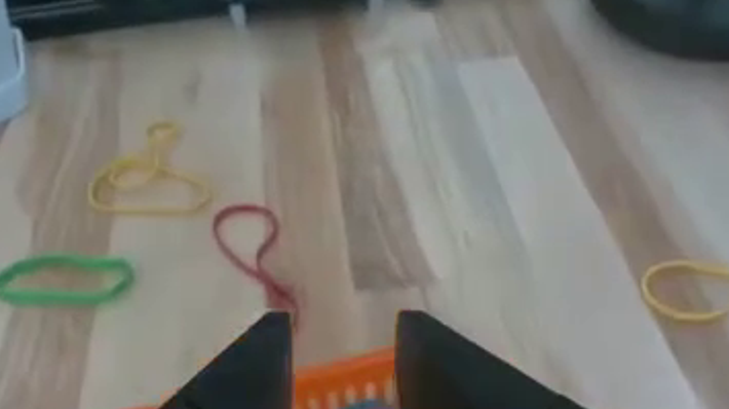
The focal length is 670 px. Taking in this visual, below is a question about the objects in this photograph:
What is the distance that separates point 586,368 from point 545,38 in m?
0.262

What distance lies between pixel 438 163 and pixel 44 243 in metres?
0.230

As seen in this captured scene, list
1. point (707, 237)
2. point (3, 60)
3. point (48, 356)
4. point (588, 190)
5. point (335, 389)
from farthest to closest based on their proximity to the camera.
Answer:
point (3, 60)
point (588, 190)
point (707, 237)
point (48, 356)
point (335, 389)

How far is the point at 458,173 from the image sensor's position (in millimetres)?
386

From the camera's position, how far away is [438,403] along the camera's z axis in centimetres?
8.6

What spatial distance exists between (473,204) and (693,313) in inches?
4.50

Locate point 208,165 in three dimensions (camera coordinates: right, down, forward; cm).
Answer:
(-9.6, -2.4, 40.0)

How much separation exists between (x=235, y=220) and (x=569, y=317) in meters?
0.178

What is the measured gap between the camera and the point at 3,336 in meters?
0.313

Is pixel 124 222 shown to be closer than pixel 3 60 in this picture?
Yes

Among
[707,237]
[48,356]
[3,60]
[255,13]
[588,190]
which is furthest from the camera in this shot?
[255,13]

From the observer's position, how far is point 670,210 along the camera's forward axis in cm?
36.2

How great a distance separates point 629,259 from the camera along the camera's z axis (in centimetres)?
34.0

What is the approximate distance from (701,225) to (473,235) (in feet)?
0.368

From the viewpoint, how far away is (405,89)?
17.54 inches

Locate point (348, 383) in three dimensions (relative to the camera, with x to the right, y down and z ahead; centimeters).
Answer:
(-0.7, 6.4, 23.8)

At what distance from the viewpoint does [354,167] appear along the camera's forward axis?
39.4 cm

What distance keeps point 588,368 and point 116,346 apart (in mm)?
216

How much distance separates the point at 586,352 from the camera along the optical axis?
304mm

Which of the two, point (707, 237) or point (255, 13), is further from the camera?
point (255, 13)

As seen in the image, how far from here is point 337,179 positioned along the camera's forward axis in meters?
0.387

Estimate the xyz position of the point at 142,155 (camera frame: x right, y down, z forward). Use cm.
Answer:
(-14.1, -3.1, 40.8)

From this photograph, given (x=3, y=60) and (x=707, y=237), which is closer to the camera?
(x=707, y=237)
